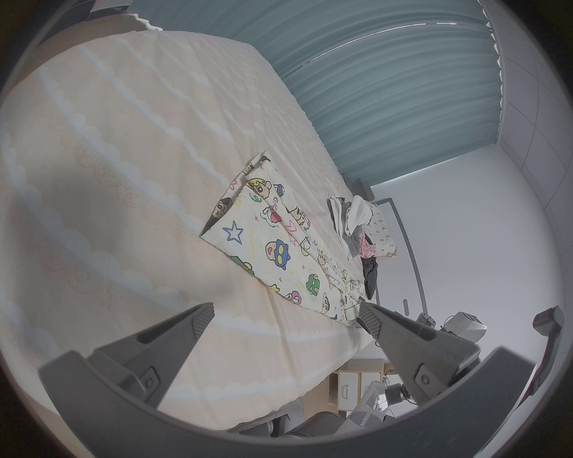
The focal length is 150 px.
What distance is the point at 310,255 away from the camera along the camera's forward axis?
308 mm

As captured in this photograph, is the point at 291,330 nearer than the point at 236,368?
No

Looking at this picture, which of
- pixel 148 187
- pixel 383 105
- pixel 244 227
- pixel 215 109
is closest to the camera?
pixel 148 187

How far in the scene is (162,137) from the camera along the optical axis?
12.8 centimetres

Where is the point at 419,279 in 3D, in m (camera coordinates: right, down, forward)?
(1.250, 0.471, 1.128)

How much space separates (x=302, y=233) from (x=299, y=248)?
28 millimetres

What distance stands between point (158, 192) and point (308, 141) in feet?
2.523

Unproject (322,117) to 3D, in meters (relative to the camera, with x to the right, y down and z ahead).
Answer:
(0.335, -1.039, 1.229)

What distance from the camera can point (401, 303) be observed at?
44.29 inches

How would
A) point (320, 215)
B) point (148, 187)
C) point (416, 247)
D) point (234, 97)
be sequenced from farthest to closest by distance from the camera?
point (416, 247)
point (320, 215)
point (234, 97)
point (148, 187)

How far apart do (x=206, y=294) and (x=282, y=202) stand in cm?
17.5

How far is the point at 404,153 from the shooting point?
1442 millimetres

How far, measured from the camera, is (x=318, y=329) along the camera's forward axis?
11.08 inches

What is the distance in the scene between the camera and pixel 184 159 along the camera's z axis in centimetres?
15.0

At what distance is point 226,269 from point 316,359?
260 mm

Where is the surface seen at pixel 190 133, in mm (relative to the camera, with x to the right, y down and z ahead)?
(-125, -126, 163)

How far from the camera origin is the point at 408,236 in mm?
1380

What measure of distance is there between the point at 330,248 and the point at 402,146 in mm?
1778

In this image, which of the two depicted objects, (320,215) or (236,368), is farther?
(320,215)

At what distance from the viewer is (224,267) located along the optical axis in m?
0.161

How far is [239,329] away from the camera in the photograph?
0.481ft

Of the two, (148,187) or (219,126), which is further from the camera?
(219,126)

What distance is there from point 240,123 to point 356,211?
1.907 ft
